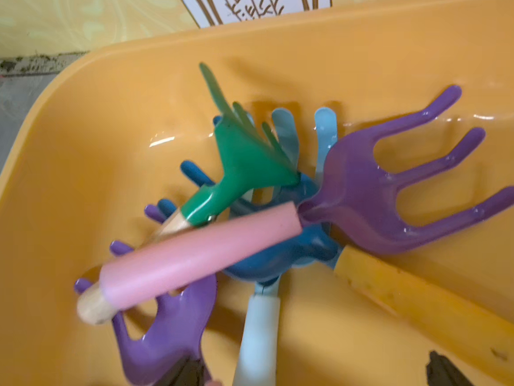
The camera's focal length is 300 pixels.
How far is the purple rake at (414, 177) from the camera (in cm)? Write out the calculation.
Actual span ≈ 9.7 cm
Opposite edges: (322, 222), (475, 149)
Span in the image = √((475 − 322)² + (222 − 149)²) = 170 px
Depth = focal length × actual span ÷ span in the image = 300 × 9.7 ÷ 170 = 17.1 cm
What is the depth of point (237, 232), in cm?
15.0
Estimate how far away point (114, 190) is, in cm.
20.7
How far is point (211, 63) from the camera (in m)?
0.175
